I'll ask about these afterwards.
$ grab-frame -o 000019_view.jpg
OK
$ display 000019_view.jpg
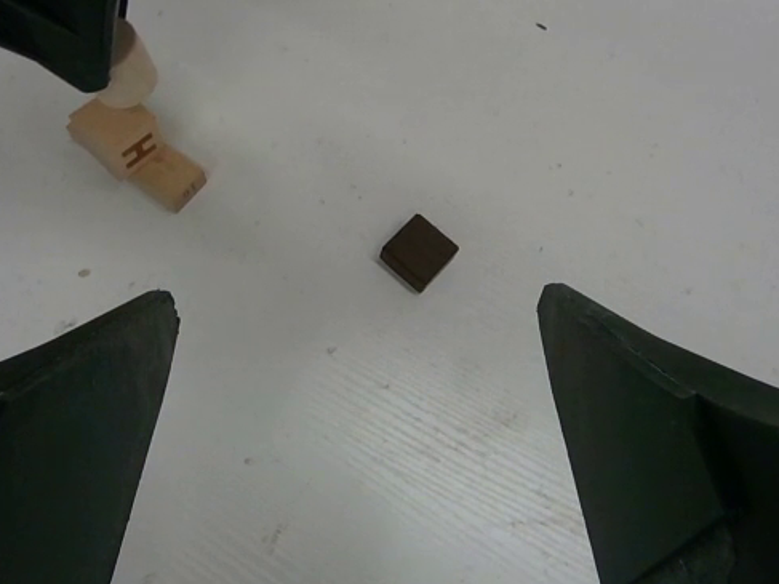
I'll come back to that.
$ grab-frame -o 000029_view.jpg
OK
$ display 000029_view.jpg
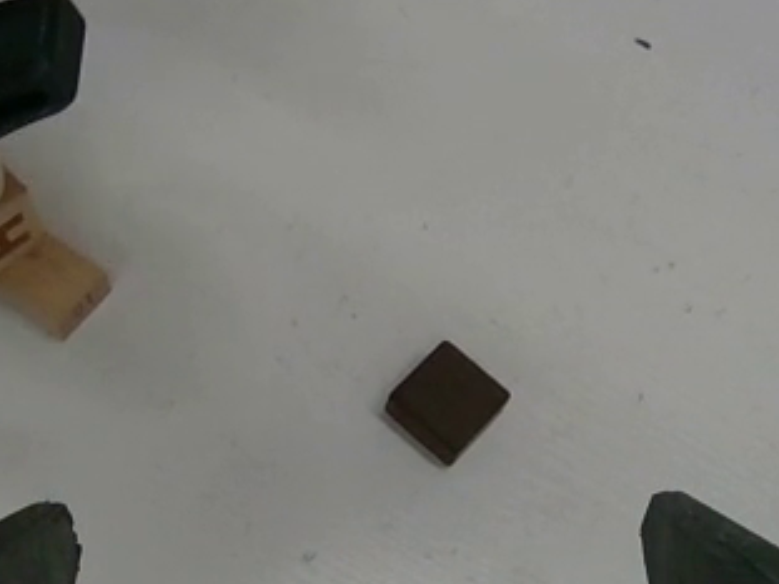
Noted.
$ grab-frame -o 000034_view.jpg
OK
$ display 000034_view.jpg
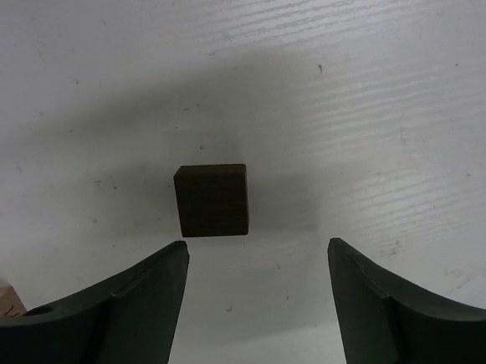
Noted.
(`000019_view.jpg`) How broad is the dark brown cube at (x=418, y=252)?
3.0 centimeters.
